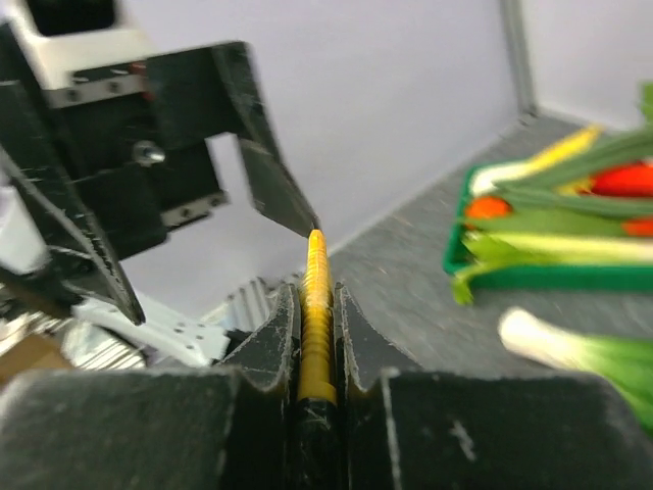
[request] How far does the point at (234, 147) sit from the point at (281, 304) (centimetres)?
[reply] About 66.9 cm.
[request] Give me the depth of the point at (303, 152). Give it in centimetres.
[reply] Looks like 79.1 cm.
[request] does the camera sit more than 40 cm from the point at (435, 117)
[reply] yes
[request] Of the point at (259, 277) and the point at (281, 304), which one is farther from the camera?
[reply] It would be the point at (259, 277).
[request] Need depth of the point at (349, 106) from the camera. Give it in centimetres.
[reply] Its depth is about 77.4 cm.
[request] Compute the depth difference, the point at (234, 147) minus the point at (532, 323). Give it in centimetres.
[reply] It's 26.0 cm farther away.
